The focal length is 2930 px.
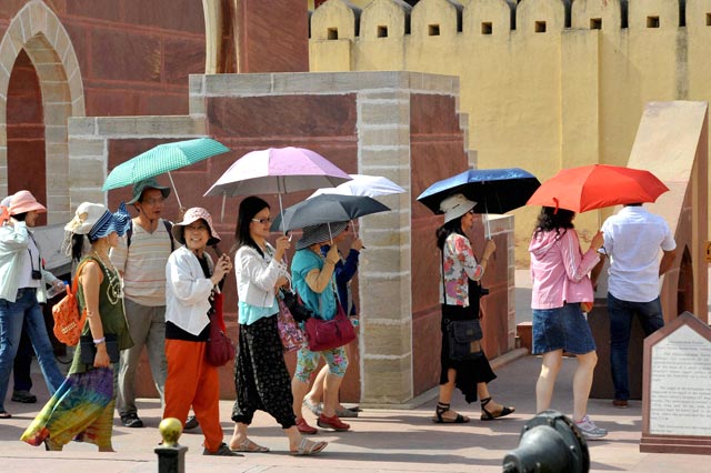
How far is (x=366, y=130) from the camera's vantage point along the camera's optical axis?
64.6 feet

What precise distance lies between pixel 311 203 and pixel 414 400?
2.82 meters

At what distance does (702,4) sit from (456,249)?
24.5 m

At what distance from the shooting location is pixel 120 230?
17.2 m

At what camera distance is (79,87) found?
2717 cm

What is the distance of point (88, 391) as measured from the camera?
52.4 ft

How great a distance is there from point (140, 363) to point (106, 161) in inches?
57.1

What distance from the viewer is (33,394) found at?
68.4ft

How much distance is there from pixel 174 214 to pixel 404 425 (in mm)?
2916

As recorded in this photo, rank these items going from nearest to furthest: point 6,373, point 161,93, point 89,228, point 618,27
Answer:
point 89,228 → point 6,373 → point 161,93 → point 618,27

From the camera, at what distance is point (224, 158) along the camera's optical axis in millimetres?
20281

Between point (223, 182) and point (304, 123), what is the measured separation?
9.75 ft

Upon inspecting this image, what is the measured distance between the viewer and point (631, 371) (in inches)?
791

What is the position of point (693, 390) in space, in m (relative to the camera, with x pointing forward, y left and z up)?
(16.05, -1.85, -0.84)

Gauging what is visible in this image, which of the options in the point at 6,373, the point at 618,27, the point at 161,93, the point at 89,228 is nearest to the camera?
the point at 89,228

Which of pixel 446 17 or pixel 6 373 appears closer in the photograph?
pixel 6 373

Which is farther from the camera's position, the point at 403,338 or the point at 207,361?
the point at 403,338

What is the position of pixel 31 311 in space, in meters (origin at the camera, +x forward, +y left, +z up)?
(19.62, 2.17, -0.50)

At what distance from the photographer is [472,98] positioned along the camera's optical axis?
44.7 meters

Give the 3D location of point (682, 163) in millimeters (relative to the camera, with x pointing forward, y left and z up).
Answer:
(23391, -2611, 581)

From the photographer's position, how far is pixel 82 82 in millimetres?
27266

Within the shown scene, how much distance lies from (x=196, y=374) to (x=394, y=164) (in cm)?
378

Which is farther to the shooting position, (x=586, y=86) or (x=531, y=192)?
(x=586, y=86)
